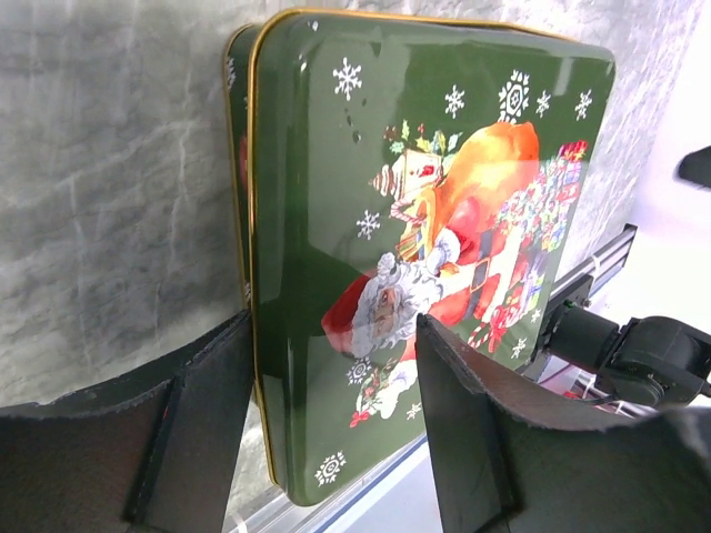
Of the two, the point at column 50, row 419 and the point at column 341, row 365, the farther is the point at column 341, row 365.
In camera coordinates, the point at column 608, row 337 has a depth of 45.4 cm.
For the point at column 566, row 91 versus the point at column 294, row 167, closer to the camera is the point at column 294, row 167.
The point at column 112, row 330 has a depth from the camera of 14.6 cm.
From the lens, the point at column 308, row 432 is about 14.6 cm away.
